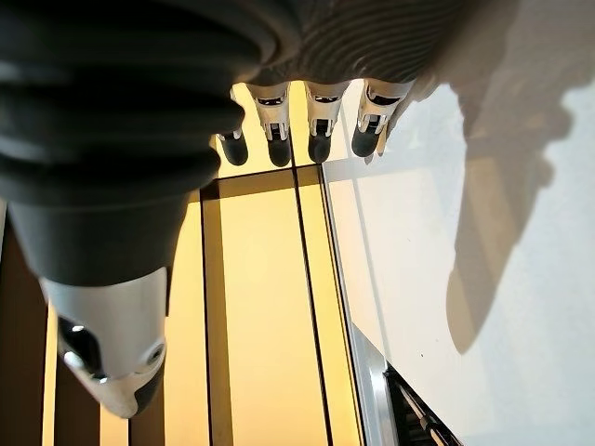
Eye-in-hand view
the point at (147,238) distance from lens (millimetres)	61
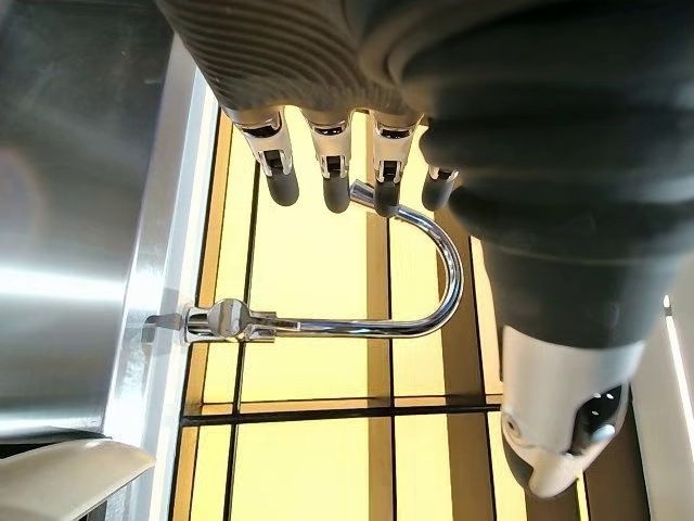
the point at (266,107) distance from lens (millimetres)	101
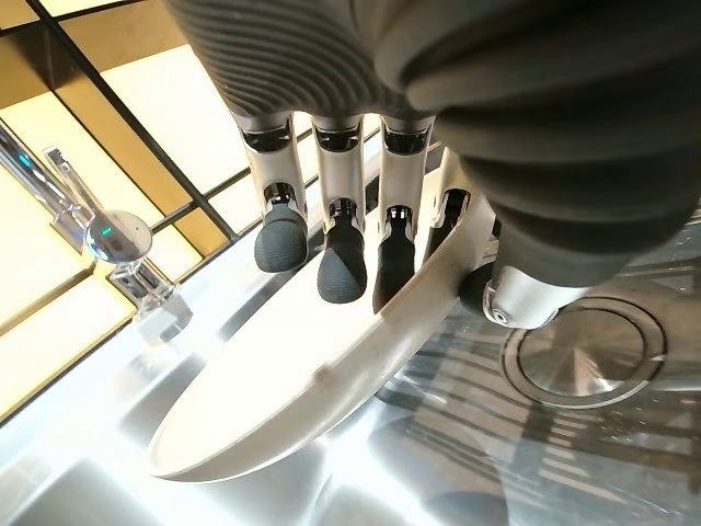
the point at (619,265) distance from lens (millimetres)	75
